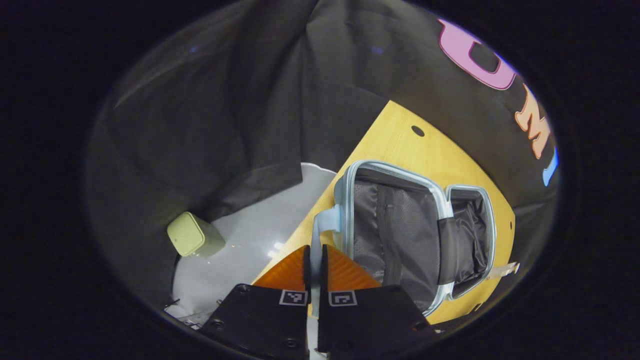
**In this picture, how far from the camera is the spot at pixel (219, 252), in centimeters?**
~76.3 cm.

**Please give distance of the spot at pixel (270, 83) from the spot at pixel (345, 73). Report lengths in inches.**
~11.2 in.

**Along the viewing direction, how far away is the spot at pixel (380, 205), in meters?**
~0.228 m.

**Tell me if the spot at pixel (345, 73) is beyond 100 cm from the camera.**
No.

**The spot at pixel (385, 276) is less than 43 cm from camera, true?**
Yes.

